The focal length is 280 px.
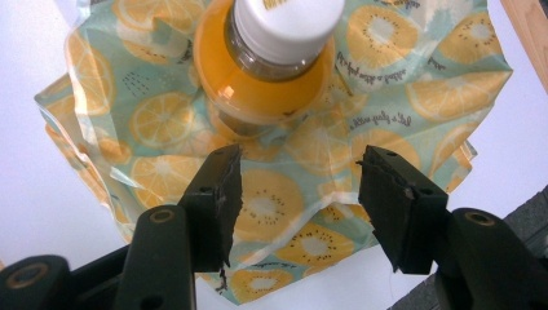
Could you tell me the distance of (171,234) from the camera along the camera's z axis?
0.062m

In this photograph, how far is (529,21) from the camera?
1.062ft

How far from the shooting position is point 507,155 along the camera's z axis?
286mm

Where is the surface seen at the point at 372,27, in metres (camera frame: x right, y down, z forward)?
(0.067, -0.086, 0.189)

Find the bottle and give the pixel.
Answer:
(265, 83)

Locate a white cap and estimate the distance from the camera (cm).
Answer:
[284, 20], 7.6 cm

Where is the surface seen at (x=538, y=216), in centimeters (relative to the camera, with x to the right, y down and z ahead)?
(99.1, 23.1, 104.5)

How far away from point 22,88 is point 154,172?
0.131 metres

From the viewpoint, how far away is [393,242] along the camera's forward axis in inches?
3.17

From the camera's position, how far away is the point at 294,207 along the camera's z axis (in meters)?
0.168

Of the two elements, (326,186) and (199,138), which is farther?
(199,138)

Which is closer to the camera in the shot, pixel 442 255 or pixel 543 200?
pixel 442 255

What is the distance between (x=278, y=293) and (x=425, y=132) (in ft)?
0.568

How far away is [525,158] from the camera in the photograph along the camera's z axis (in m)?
0.290

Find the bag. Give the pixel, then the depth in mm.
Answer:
[284, 199], 167 mm

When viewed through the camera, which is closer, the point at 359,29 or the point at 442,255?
the point at 442,255

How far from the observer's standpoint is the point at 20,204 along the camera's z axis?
205 millimetres

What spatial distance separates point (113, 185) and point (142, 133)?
42 mm

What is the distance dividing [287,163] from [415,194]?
94mm

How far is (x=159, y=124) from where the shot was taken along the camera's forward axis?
0.696 ft
